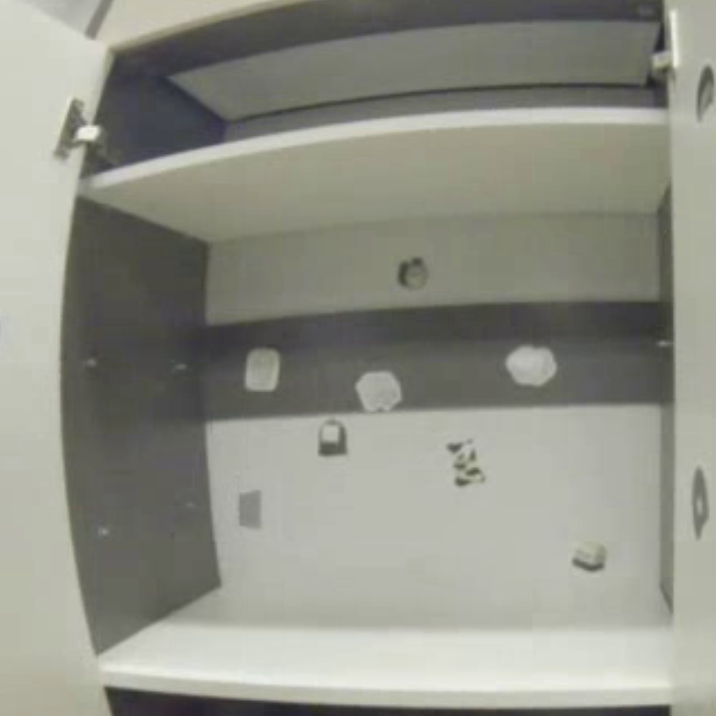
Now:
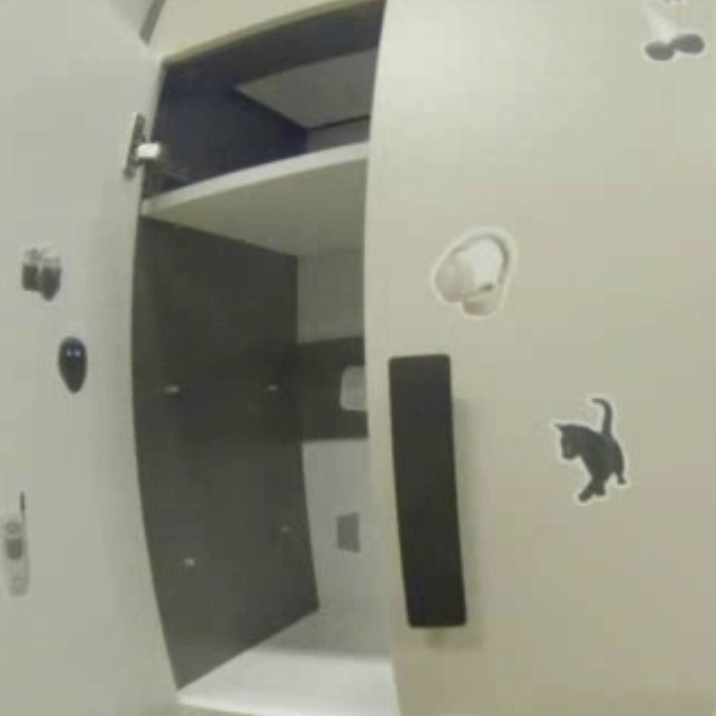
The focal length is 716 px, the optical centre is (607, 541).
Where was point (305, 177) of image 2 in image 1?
[237, 163]
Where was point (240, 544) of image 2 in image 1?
[149, 517]
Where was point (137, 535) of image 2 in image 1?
[58, 503]
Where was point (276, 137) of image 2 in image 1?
[199, 125]
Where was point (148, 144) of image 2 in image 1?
[89, 127]
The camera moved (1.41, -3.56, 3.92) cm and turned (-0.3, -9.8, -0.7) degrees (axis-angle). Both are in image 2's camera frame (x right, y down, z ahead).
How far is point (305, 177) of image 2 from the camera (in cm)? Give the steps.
In image 1: (237, 163)
Lens distortion: too large to triangulate
Estimated depth ~ 43.0 cm
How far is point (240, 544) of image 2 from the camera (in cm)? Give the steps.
In image 1: (149, 517)
Lens distortion: too large to triangulate
Estimated depth ~ 60.1 cm
